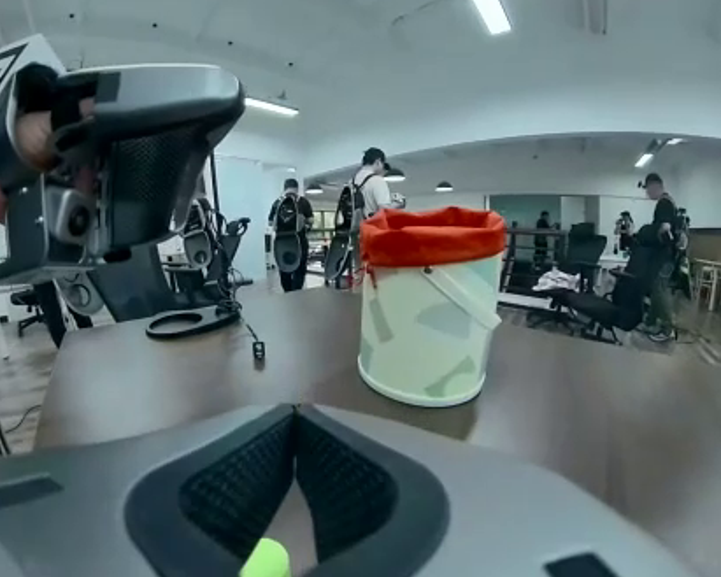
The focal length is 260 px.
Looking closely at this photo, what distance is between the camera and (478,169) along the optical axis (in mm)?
4716

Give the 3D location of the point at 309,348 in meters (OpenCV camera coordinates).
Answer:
(-0.087, 0.106, 0.453)

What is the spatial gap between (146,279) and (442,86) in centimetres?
431.0

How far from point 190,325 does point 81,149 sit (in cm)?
50.4

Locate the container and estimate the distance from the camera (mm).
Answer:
(430, 339), 291 mm

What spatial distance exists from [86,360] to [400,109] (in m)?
4.708

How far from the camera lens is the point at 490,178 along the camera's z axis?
4.651 meters

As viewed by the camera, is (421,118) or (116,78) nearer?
(116,78)

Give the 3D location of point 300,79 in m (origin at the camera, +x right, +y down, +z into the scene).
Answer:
(-0.860, -3.563, 3.668)

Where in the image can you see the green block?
(264, 570)

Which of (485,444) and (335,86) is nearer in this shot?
(485,444)

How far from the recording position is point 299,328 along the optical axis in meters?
0.543

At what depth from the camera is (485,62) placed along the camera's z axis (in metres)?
2.796

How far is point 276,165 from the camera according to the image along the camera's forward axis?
15.837 feet

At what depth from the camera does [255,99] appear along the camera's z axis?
3.085 meters

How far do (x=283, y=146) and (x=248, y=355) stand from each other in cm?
550.1

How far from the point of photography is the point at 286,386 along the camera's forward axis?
32.8 cm

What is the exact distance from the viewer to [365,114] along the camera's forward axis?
13.544 ft
